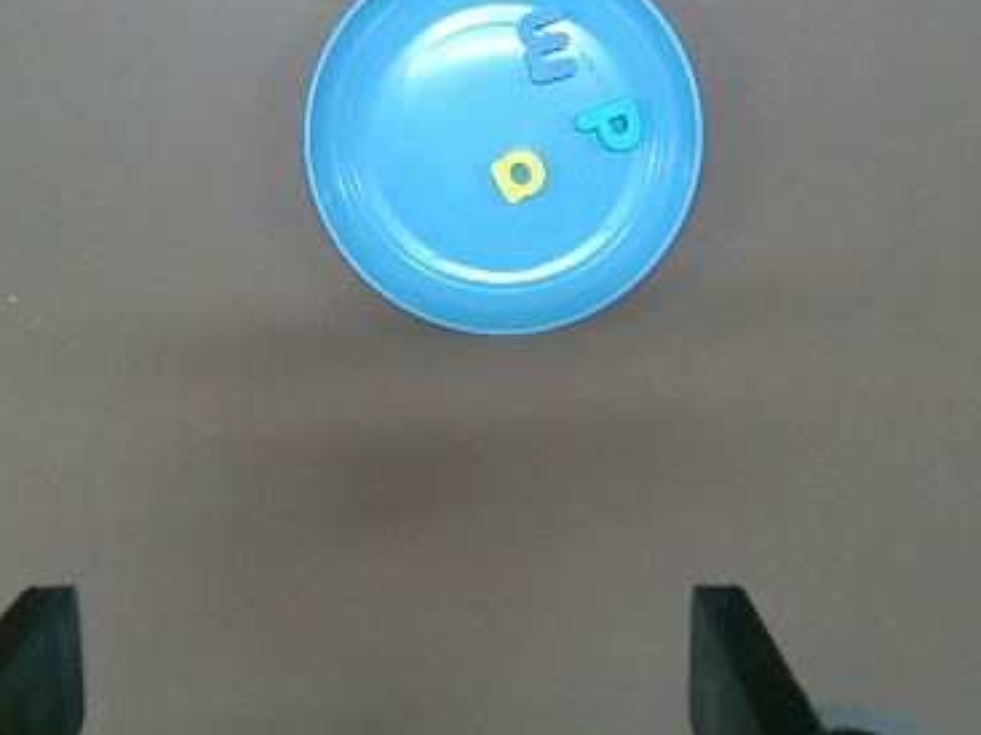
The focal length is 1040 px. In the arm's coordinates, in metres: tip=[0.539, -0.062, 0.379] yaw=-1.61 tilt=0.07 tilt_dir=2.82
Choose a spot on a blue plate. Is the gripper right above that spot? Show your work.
Blue plate: at (421, 140)
Spot straight below the gripper: (449, 224)
Offset right in the image ≈ -0.014 m
Offset up in the image ≈ 0.043 m
Image right, in the arm's axes = (cos(yaw), sin(yaw)) = (cos(-1.61), sin(-1.61)) = (-0.039, -0.999)
Image up, in the arm's axes = (-sin(yaw), cos(yaw)) = (0.999, -0.039)
Move = offset right × image right + offset up × image up = -0.014 × (-0.039, -0.999) + 0.043 × (0.999, -0.039) = (0.044, 0.012) m
Target = tip + move = (0.539, -0.062) + (0.044, 0.012) = (0.583, -0.050) m
Length of the move = √(0.044² + 0.012²) = 0.046 m
Lined up (within 0.02 m)? 0.046 ≥ 0.02, so no
